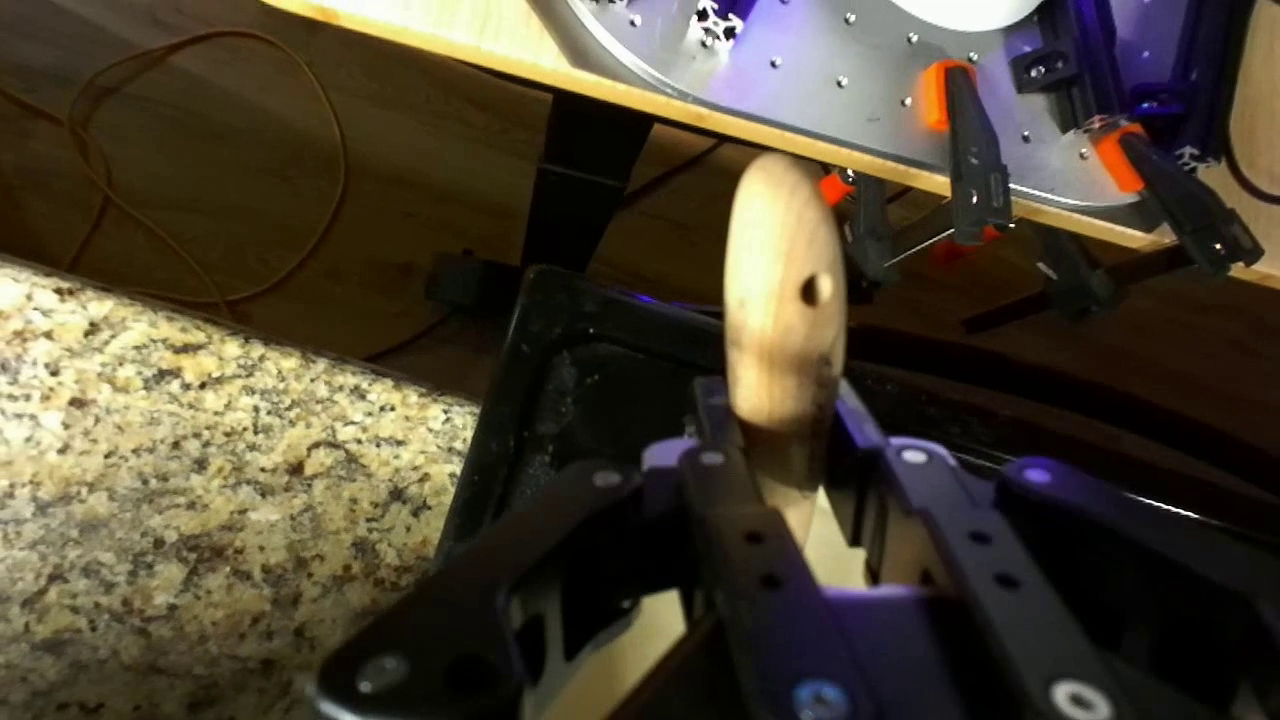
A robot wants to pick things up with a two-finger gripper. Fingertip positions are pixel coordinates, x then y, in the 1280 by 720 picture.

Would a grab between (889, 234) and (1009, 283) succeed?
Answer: No

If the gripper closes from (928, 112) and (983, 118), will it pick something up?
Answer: Yes

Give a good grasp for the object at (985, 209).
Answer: [[928, 175], [993, 114]]

